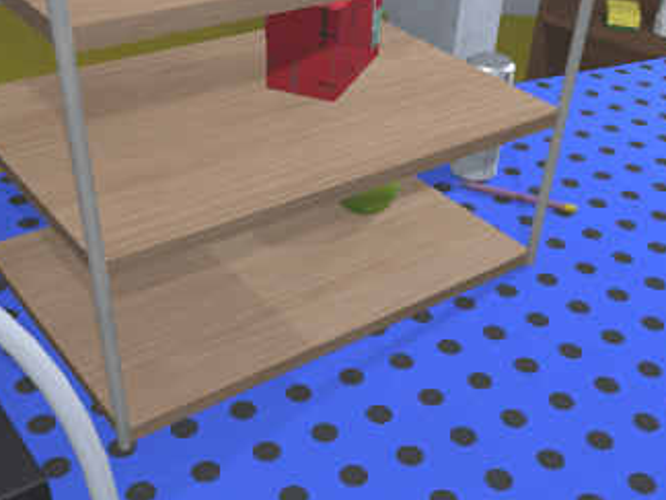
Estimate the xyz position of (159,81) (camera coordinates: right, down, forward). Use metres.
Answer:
(-0.152, -0.146, 0.776)

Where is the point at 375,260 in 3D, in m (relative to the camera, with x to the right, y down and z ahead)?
(0.040, 0.010, 0.824)

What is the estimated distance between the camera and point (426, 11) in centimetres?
209.4

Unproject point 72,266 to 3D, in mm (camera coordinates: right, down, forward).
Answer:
(-237, 16, 794)

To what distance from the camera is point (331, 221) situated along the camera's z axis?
0.878 metres

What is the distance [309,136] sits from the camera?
701 millimetres

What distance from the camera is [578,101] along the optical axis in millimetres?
1186

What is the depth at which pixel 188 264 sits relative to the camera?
0.805 meters

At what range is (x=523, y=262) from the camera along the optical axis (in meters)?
0.849

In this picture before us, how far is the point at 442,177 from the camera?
0.992 metres

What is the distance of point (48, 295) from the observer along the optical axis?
0.757 m

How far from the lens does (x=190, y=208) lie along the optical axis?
603mm

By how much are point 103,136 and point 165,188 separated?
0.095 meters
